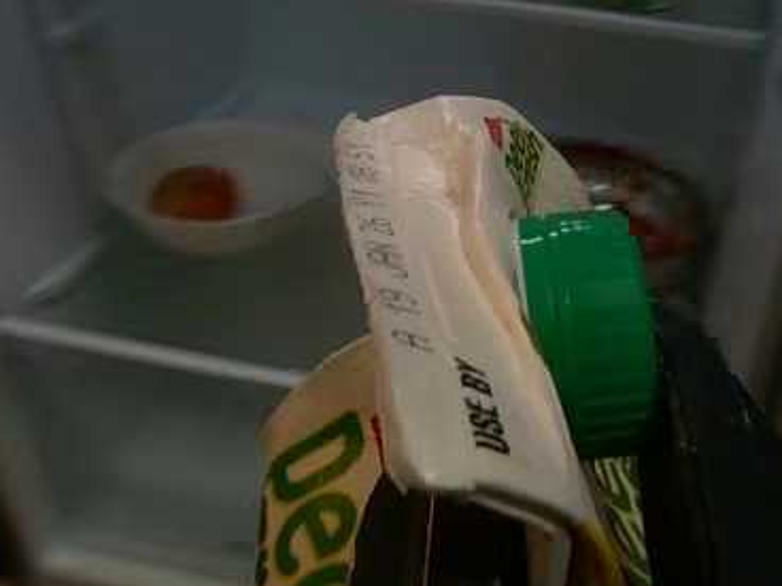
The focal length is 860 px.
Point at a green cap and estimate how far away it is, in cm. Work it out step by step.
Position in the image: (585, 323)
Endpoints: (575, 210), (612, 458)
Apparent size = sqrt((612 - 575)^2 + (458 - 210)^2) = 251 px
Physical size ≈ 2.6 cm
Depth = focal length * physical size / apparent size = 860 * 2.6 / 251 = 8.9 cm
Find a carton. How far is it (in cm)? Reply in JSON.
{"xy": [428, 500], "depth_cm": 6.8}
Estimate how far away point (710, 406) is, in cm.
7.8
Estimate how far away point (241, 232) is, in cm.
56.7
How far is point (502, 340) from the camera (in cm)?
7.7
